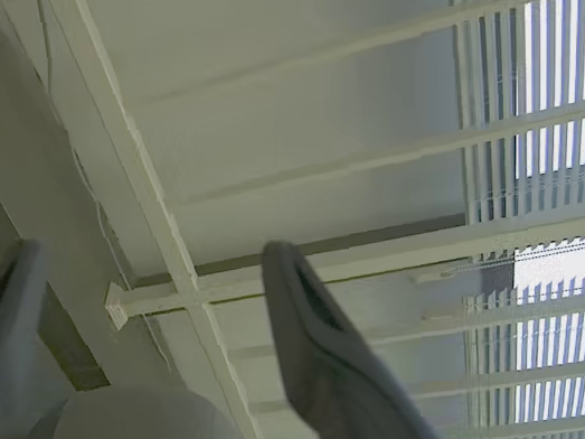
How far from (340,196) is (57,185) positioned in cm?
54.9

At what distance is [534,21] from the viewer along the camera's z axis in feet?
2.86

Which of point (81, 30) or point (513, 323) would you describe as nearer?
point (81, 30)

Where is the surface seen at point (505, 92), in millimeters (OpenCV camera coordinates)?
(302, -188, 919)

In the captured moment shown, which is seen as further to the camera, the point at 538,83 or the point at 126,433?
the point at 538,83

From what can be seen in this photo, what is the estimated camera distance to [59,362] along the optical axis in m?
0.89

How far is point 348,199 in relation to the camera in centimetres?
114.3

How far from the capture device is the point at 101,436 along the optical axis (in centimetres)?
64.5

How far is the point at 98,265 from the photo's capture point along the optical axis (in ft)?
3.29

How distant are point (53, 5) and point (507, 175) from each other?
76.6 centimetres

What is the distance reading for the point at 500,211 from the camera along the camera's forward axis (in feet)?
3.45

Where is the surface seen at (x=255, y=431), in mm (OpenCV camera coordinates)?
(-82, 476, 1239)

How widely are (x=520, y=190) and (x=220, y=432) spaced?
650mm

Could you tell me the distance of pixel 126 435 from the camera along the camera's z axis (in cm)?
64.7

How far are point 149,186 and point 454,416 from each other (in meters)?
0.86

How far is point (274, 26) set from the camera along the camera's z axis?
38.98 inches

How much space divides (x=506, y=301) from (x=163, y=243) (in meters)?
0.65

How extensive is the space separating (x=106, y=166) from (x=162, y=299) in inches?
11.37

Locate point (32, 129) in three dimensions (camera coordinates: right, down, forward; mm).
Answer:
(-431, -156, 847)

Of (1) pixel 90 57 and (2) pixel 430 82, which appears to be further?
(2) pixel 430 82

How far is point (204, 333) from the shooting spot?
1.06 m
